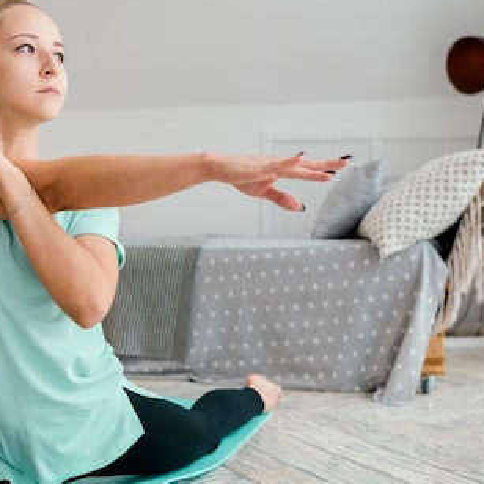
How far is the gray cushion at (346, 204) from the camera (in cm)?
281.8
